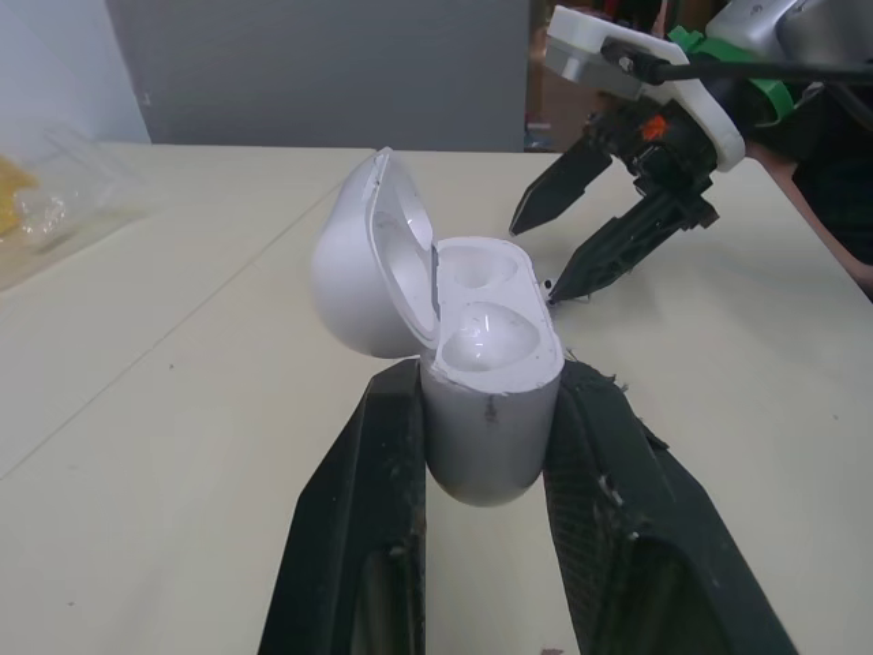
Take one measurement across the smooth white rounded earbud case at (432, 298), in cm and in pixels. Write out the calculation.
Real size: about 5.4 cm
Opposite edges: (347, 179), (544, 454)
Apparent size = sqrt((544 - 347)^2 + (454 - 179)^2) = 338 px
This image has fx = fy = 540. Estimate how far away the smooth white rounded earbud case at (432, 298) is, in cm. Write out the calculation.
Depth = focal length * real size / apparent size = 540 * 5.4 / 338 = 8.6 cm
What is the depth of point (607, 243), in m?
0.26
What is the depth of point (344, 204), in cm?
8.1
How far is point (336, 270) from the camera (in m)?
0.07
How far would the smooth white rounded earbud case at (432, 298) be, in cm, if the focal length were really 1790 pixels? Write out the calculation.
Depth = focal length * real size / apparent size = 1790 * 5.4 / 338 = 28.6 cm
